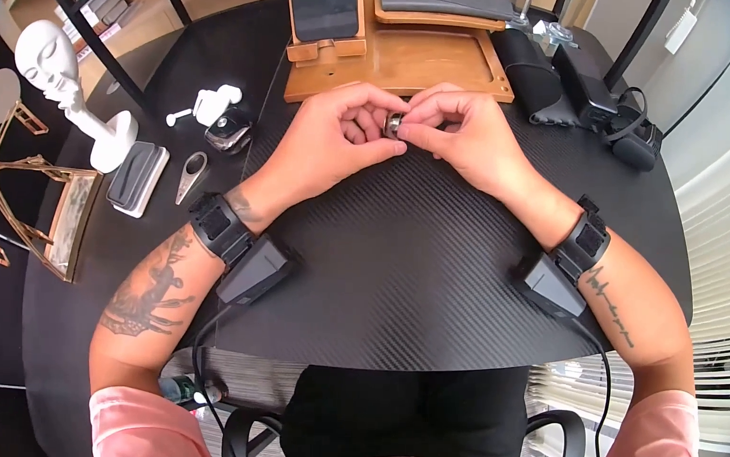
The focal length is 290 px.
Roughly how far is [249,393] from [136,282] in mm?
909

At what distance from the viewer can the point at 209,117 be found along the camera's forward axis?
0.318 metres

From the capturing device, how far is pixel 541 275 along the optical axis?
0.199 metres

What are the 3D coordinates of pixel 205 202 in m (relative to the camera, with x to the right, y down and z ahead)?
(-0.134, -0.022, 0.219)

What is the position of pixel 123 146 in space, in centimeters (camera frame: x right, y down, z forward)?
(-34.5, -11.9, 30.1)

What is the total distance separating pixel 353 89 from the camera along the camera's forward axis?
0.724ft

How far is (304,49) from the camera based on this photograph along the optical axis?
0.957 feet

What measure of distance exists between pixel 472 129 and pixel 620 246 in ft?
0.534

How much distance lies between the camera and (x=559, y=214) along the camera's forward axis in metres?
0.197

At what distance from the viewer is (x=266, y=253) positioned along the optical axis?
0.220 metres

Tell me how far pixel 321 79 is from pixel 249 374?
1.043 m

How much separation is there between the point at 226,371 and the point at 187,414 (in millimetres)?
924

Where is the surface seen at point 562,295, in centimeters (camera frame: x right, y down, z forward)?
(16.1, 5.4, 19.5)

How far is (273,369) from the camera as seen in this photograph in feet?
3.201

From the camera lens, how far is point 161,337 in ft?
0.655

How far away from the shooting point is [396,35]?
1.124ft

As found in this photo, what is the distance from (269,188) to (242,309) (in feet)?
0.411

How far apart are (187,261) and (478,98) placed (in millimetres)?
274
